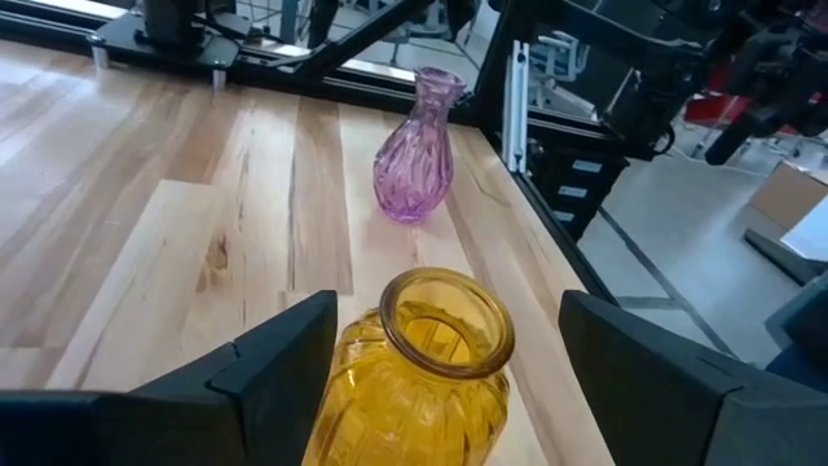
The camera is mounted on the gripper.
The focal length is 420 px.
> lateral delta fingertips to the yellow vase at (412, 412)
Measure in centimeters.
Left by 1.1 centimeters
